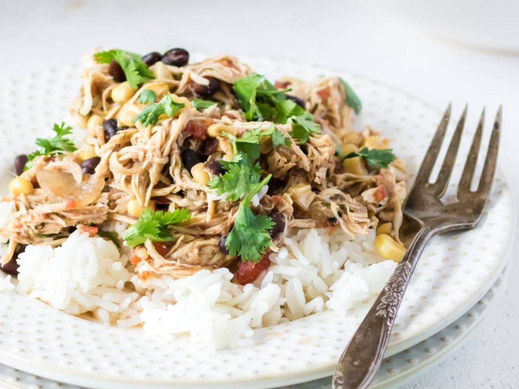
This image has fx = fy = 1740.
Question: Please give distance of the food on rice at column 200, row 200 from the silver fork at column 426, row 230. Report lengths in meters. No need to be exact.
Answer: 0.09 m

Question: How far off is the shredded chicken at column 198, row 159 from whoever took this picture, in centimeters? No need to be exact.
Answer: 68 cm

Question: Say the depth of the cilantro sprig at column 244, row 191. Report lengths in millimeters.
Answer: 659 mm

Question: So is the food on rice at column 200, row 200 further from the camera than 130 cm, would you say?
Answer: No

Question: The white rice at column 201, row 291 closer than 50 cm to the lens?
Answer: No

